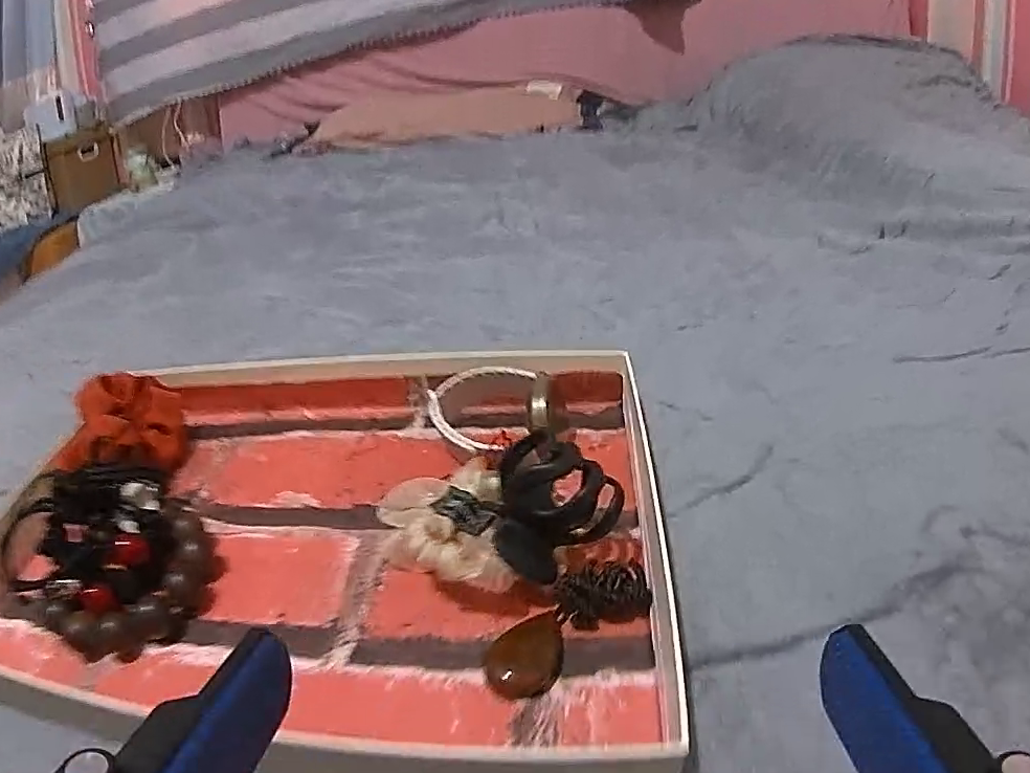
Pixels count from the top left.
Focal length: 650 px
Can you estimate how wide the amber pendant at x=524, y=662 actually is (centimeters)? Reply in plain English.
It's about 3.0 cm across.

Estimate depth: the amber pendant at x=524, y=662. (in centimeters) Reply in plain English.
That's 21.9 cm.

